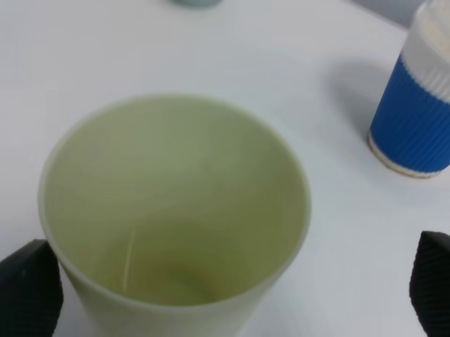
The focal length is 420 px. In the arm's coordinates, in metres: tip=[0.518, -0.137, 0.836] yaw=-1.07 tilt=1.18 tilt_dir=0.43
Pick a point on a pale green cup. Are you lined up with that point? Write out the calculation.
Pale green cup: pixel (174, 199)
Spot straight below the gripper: below the picture
Offset right in the picture ≈ -0.020 m
Offset up in the picture ≈ 0.049 m
Picture right, in the arm's axes = (cos(yaw), sin(yaw)) = (cos(-1.07), sin(-1.07)) = (0.480, -0.877)
Picture up, in the arm's axes = (-sin(yaw), cos(yaw)) = (0.877, 0.480)
Move = offset right × picture right + offset up × picture up = -0.020 × (0.480, -0.877) + 0.049 × (0.877, 0.480) = (0.033, 0.041) m
Target = tip + move = (0.518, -0.137) + (0.033, 0.041) = (0.551, -0.096) m
Length of the move = √(0.033² + 0.041²) = 0.053 m
Lined up (within 0.02 m)? 0.053 ≥ 0.02, so no
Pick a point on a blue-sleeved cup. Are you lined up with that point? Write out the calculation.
Blue-sleeved cup: pixel (410, 129)
Spot straight below the gripper: below the picture
Offset right in the picture ≈ 0.114 m
Offset up in the picture ≈ 0.133 m
Picture right, in the arm's axes = (cos(yaw), sin(yaw)) = (cos(-1.07), sin(-1.07)) = (0.480, -0.877)
Picture up, in the arm's axes = (-sin(yaw), cos(yaw)) = (0.877, 0.480)
Move = offset right × picture right + offset up × picture up = 0.114 × (0.480, -0.877) + 0.133 × (0.877, 0.480) = (0.171, -0.036) m
Target = tip + move = (0.518, -0.137) + (0.171, -0.036) = (0.689, -0.173) m
Length of the move = √(0.171² + (-0.036)²) = 0.175 m
Lined up (within 0.02 m)? 0.175 ≥ 0.02, so no
